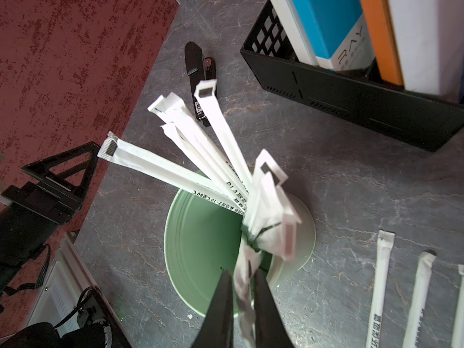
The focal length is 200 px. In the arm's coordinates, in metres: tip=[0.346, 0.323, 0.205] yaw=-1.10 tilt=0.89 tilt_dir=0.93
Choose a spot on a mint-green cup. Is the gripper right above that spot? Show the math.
Mint-green cup: at (202, 230)
Spot straight below the gripper: (314, 256)
Offset right in the image ≈ -0.091 m
Offset up in the image ≈ 0.027 m
Image right, in the arm's axes = (cos(yaw), sin(yaw)) = (cos(-1.10), sin(-1.10)) = (0.454, -0.891)
Image up, in the arm's axes = (-sin(yaw), cos(yaw)) = (0.891, 0.454)
Move = offset right × image right + offset up × image up = -0.091 × (0.454, -0.891) + 0.027 × (0.891, 0.454) = (-0.017, 0.093) m
New position = tip + move = (0.346, 0.323) + (-0.017, 0.093) = (0.329, 0.416) m
Length of the move = √((-0.017)² + 0.093²) = 0.095 m
Lined up (within 0.02 m)? 0.095 ≥ 0.02, so no
